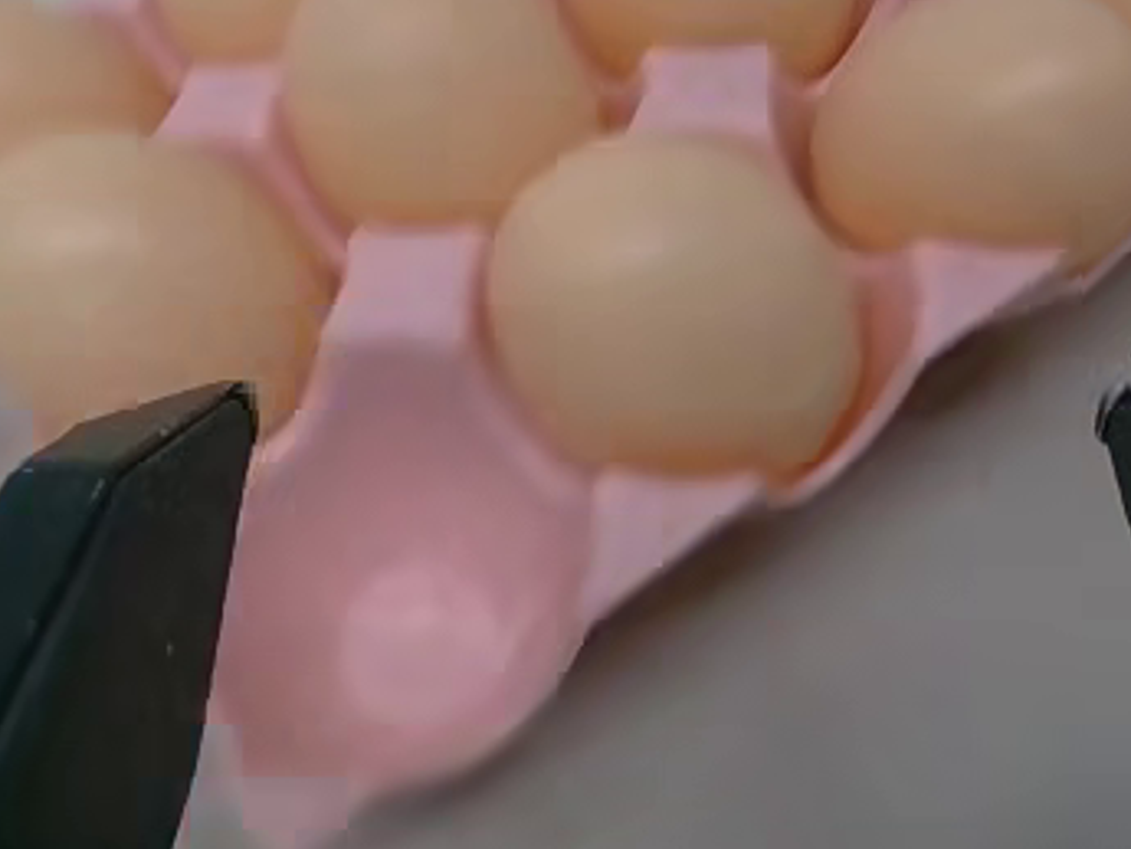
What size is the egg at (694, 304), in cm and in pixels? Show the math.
Real size ≈ 4.1 cm
Edges: (486, 304), (857, 304)
Apparent size = 857 − 486 = 371 px
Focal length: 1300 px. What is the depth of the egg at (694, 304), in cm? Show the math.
Distance from the camera = focal length × real size ÷ apparent size = 1300 × 4.1 ÷ 371 = 14.4 cm
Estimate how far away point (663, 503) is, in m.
0.132
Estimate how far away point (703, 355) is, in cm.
13.3
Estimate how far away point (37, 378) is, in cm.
14.2
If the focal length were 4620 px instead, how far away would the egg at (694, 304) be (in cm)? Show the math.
Distance from the camera = focal length × real size ÷ apparent size = 4620 × 4.1 ÷ 371 = 51.1 cm
